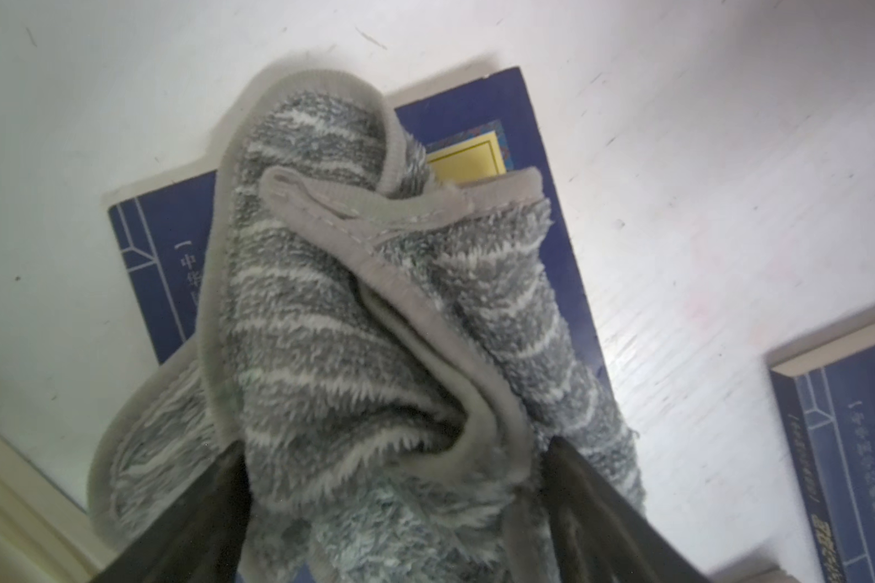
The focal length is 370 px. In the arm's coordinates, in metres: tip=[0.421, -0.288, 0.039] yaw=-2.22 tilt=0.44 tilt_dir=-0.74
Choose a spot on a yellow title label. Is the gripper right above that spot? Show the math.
Yellow title label: pixel (471, 159)
Spot straight below the gripper: (401, 406)
Error right in the image ≈ 0.022 m
Error up in the image ≈ 0.076 m
Image right, in the arm's axes = (cos(yaw), sin(yaw)) = (cos(-2.22), sin(-2.22)) = (-0.605, -0.797)
Image up, in the arm's axes = (-sin(yaw), cos(yaw)) = (0.797, -0.605)
Move = error right * image right + error up * image up = 0.022 * (-0.605, -0.797) + 0.076 * (0.797, -0.605) = (0.047, -0.064) m
Target = tip + move = (0.421, -0.288) + (0.047, -0.064) = (0.468, -0.352) m
Distance to move = sqrt(0.047^2 + (-0.064)^2) = 0.079 m
Lined up (within 0.02 m)? 0.079 >= 0.02, so no
